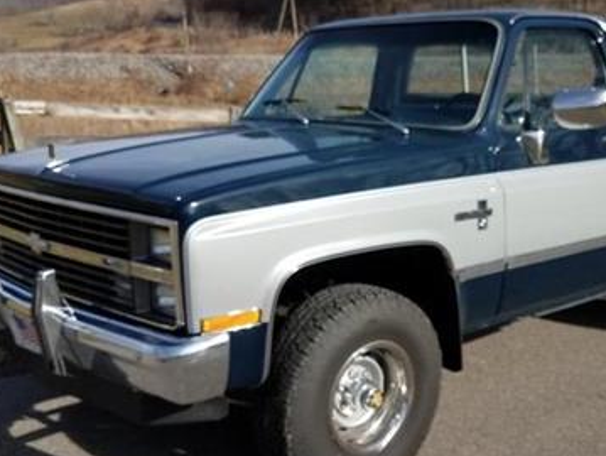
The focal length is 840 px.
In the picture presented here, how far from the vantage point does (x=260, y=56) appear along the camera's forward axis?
3581 cm

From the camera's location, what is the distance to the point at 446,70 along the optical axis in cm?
440

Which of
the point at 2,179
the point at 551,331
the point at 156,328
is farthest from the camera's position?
the point at 551,331

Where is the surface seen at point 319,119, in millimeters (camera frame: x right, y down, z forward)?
(93, -589, 4570)

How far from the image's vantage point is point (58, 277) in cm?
372

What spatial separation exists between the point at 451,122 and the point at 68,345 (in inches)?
81.1

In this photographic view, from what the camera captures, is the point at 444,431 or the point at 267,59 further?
the point at 267,59

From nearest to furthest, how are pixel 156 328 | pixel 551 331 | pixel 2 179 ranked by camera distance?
pixel 156 328, pixel 2 179, pixel 551 331

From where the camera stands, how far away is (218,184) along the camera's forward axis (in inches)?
126

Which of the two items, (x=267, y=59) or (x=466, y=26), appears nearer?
(x=466, y=26)

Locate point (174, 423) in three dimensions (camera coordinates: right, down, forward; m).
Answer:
(-0.48, 0.74, 3.31)

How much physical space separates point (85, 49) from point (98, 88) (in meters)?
13.0

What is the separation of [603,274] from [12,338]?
120 inches

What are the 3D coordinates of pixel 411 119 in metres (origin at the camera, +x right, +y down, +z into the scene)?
(0.56, -0.57, 4.34)

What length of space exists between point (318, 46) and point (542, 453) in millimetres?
2604

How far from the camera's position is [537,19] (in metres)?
4.43

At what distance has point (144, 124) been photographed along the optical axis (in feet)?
42.1

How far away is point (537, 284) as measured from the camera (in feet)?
13.9

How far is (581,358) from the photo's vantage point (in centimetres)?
508

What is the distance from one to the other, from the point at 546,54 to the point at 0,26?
94.2ft

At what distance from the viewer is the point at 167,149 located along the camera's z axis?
396cm

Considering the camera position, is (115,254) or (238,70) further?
(238,70)

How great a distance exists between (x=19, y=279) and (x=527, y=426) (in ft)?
8.27
